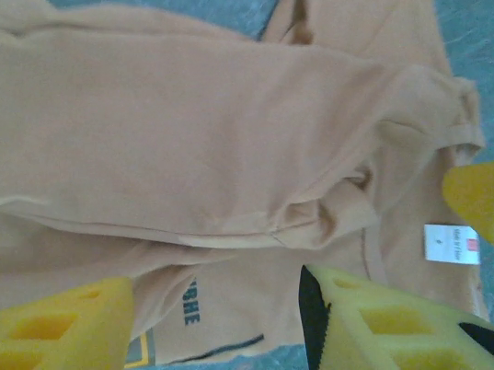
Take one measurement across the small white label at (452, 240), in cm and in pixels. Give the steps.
Real size ≈ 2.5 cm
Edges: (452, 225), (452, 262)
Size in the image = 262 - 225 = 37 px
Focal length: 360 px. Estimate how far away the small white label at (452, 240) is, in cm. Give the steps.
Distance from the camera = focal length * real size / size in the image = 360 * 2.5 / 37 = 24.3 cm
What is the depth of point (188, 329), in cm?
18.6
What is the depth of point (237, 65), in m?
0.192
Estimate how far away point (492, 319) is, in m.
0.291
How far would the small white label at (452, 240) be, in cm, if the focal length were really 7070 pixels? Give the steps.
Distance from the camera = focal length * real size / size in the image = 7070 * 2.5 / 37 = 477.7 cm
